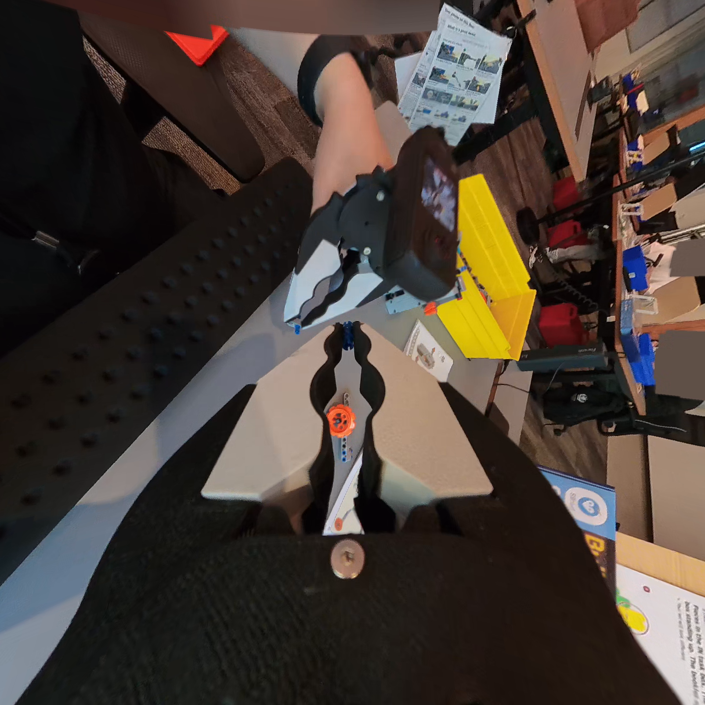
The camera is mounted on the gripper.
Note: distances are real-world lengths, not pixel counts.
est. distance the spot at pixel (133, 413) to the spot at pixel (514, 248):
0.68 meters
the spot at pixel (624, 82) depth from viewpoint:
4.49 meters
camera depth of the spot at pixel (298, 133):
1.30 meters
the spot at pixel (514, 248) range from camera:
0.60 meters
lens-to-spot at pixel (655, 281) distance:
2.34 meters
